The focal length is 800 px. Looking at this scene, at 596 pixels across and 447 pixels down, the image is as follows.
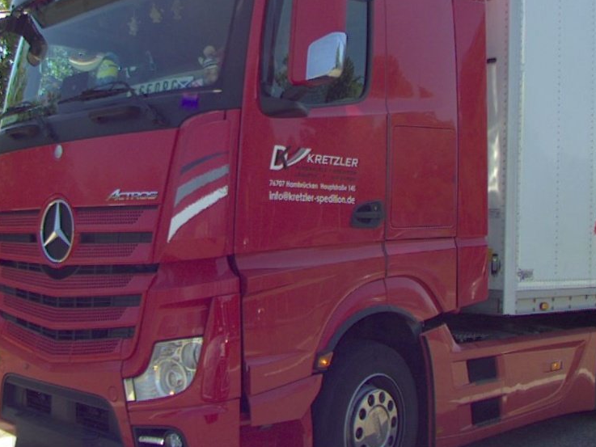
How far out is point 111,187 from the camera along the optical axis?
4.95 m

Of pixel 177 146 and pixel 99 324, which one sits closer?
pixel 177 146

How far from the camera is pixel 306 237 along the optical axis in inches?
168

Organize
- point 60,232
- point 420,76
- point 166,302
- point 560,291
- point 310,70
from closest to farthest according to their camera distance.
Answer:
point 310,70 < point 166,302 < point 420,76 < point 60,232 < point 560,291

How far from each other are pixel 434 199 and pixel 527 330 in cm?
166

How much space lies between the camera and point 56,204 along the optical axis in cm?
548

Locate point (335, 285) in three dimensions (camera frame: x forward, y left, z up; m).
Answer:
(4.40, -0.19, -0.32)

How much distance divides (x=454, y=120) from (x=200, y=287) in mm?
2009

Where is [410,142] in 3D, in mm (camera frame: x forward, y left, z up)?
(4930, -645, 456)

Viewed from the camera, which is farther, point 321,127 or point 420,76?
point 420,76

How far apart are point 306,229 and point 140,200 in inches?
43.3

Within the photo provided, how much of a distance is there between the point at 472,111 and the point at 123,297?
253 cm

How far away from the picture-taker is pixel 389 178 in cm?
475

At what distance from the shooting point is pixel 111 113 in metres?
5.14

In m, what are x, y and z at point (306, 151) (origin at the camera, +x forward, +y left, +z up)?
(4.29, -0.03, 0.36)

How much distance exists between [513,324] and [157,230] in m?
3.15

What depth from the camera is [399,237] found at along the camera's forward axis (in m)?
4.87

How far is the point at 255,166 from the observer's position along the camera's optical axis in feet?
13.8

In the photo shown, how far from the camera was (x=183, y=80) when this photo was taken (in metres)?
4.70

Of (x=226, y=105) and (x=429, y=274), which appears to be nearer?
(x=226, y=105)

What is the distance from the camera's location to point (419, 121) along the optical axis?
5.01 metres

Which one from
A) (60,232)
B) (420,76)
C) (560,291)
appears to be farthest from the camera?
(560,291)

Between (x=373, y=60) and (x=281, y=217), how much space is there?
91cm
